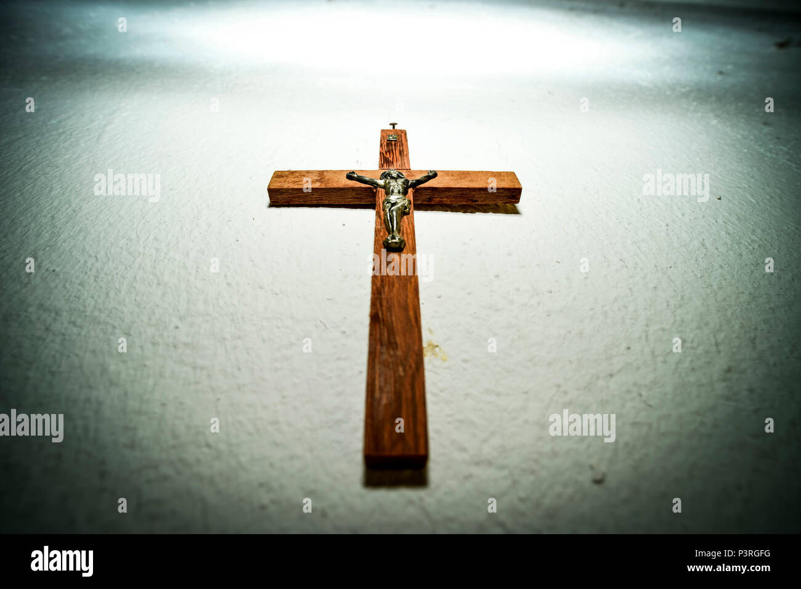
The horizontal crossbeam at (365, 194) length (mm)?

129 mm.

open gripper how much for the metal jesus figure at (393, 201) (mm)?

43 mm.

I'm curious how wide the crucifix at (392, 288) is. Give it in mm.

139 mm.

